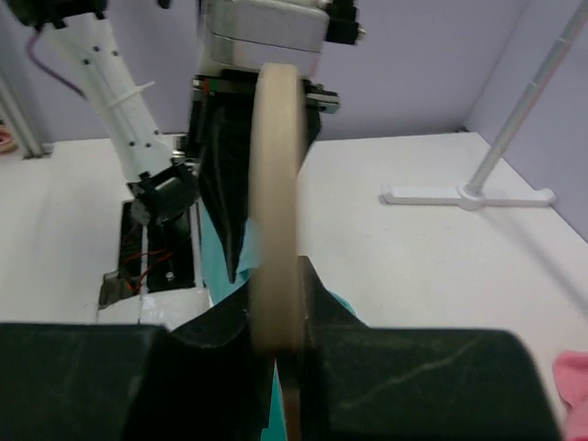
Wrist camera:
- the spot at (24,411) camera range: 2.9 cm
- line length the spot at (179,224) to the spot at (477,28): 75.5 cm
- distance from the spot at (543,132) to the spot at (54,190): 97.7 cm
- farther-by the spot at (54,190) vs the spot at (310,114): 45.7 cm
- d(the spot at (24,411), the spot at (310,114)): 17.8 cm
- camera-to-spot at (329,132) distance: 88.7 cm
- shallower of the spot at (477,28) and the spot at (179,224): The spot at (179,224)
